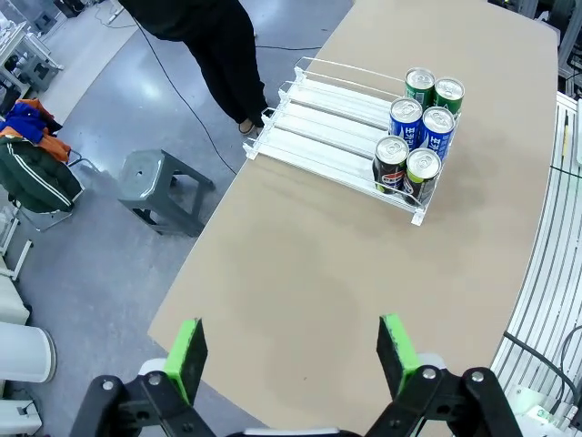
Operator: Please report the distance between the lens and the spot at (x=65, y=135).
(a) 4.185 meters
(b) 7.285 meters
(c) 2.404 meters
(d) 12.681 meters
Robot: c
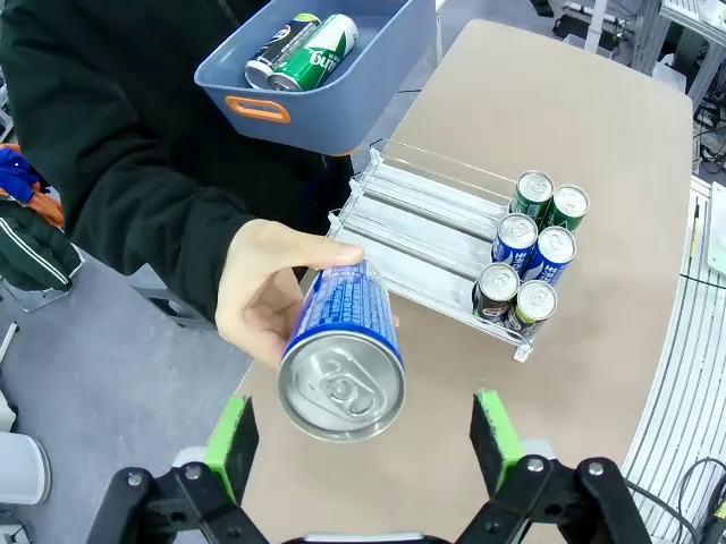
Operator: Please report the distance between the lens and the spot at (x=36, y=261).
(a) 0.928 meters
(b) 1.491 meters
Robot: b
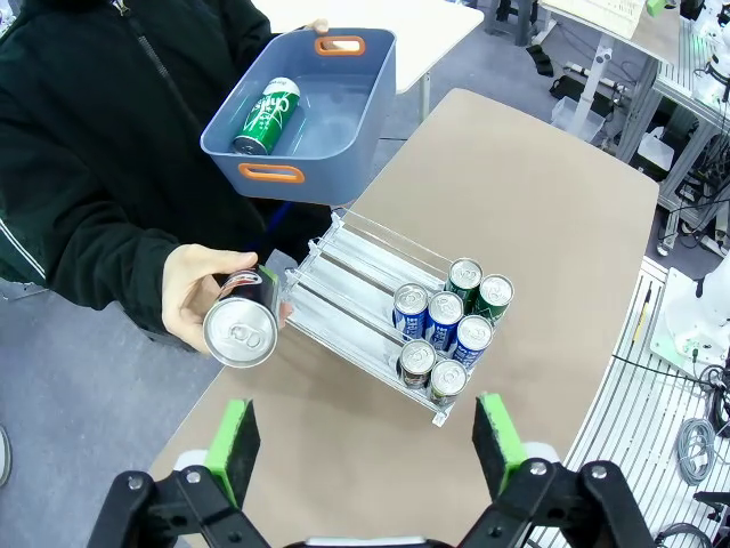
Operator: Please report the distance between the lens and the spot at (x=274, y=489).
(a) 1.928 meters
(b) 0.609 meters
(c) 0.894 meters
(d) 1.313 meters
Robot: b
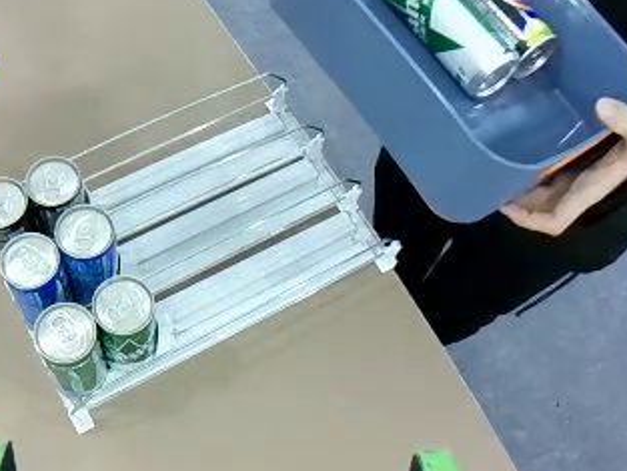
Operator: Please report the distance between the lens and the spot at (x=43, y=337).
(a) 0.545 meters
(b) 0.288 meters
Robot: a
